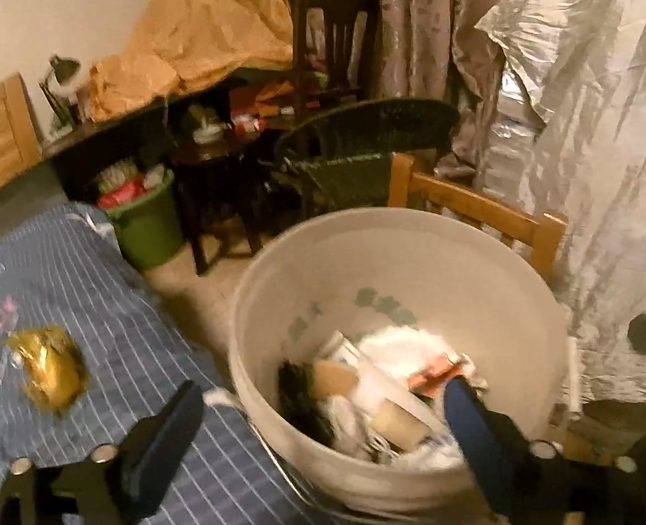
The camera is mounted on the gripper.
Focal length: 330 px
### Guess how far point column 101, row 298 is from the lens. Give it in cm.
The depth is 30.8 centimeters.

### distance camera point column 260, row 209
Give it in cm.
About 130.7 centimeters from the camera.

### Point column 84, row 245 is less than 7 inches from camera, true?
no

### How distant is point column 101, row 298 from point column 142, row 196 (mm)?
That's roughly 891 millimeters.

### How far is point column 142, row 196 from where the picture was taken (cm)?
105.2 centimeters, roughly.

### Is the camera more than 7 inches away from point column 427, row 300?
yes

